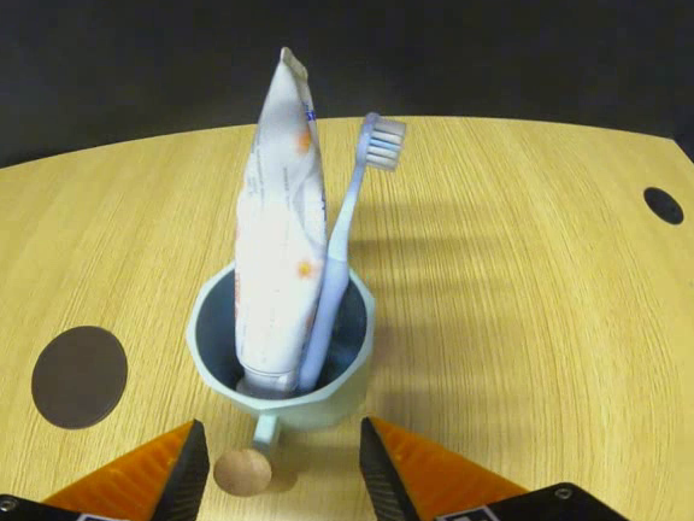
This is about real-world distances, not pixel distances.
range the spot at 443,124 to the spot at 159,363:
372 millimetres
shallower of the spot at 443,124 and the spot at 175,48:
The spot at 175,48
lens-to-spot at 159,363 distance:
231 millimetres
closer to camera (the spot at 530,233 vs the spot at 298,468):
The spot at 298,468
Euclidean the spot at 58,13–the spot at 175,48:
134 millimetres
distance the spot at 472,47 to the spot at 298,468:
398 millimetres
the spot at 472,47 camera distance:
293 millimetres
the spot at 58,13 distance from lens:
210 millimetres
